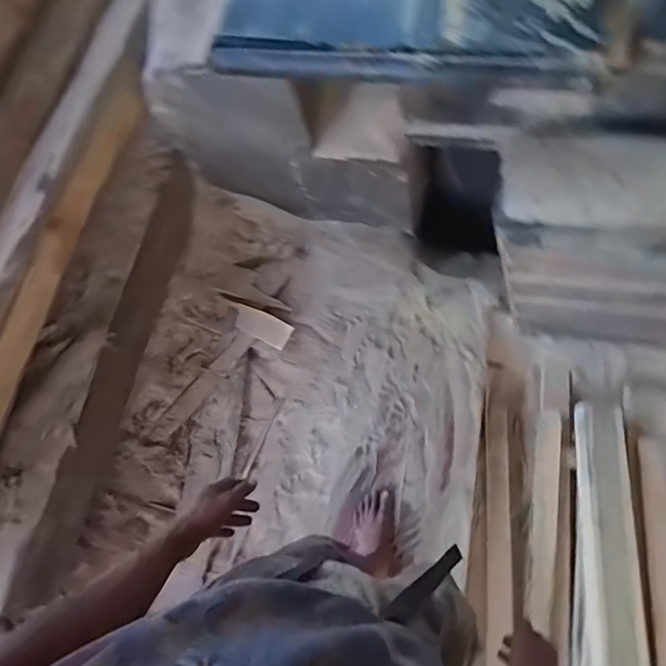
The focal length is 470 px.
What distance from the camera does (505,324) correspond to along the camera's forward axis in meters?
1.57

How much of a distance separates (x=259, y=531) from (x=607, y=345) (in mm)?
1234

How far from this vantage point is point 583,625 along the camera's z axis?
1.20 metres

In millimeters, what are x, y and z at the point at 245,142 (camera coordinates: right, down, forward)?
(-255, -586, 1487)

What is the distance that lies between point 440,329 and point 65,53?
1290mm

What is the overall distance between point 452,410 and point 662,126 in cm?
90.5

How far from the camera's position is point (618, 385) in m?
1.45

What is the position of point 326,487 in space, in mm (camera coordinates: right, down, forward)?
(-10, 455, 1416)

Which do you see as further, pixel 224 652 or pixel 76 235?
pixel 76 235

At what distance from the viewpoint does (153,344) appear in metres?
1.55

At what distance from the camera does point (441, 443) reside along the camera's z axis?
1.37 metres

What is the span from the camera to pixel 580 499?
1.31 metres

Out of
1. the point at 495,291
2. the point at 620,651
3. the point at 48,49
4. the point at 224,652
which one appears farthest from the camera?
the point at 495,291

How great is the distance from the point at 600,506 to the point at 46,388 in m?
1.50

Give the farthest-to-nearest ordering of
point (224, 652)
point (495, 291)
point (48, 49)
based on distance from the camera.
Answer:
point (495, 291), point (48, 49), point (224, 652)

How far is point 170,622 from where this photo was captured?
33.3 centimetres

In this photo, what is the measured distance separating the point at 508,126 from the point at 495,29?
0.29 meters

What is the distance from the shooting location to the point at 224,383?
4.975 ft

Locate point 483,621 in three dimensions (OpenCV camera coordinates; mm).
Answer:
(406, 764, 1224)

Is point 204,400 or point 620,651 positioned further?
point 204,400

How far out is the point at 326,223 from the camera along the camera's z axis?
159.6 centimetres

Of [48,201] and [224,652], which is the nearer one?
[224,652]

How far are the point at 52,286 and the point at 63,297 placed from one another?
0.14 m
